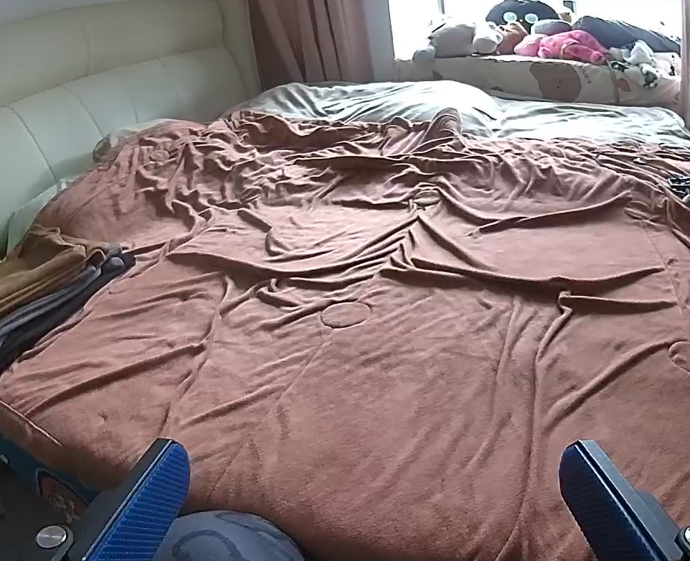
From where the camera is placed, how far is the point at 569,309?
0.321 m

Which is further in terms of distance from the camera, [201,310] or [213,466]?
[201,310]

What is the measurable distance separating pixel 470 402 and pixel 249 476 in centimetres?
13.6

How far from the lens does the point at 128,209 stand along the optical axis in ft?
2.364

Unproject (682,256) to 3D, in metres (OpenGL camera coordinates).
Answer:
(0.340, 0.033, -0.372)

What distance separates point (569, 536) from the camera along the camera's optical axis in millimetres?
167

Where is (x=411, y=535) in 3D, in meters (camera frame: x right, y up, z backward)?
(0.030, -0.120, -0.191)

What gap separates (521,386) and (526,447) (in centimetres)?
5.0

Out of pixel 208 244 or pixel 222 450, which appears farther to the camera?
pixel 208 244

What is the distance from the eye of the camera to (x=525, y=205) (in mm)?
537

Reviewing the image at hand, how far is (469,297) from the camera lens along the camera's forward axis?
1.189ft

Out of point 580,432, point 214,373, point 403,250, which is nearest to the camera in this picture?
point 580,432

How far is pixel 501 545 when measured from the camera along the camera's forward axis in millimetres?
176

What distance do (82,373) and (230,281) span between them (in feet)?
0.555

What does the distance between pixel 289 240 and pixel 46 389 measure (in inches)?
12.47

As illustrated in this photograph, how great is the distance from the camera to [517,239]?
0.444m

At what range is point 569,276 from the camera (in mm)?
366

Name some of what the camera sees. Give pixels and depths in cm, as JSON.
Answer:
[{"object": "bed", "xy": [416, 334], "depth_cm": 32.9}]
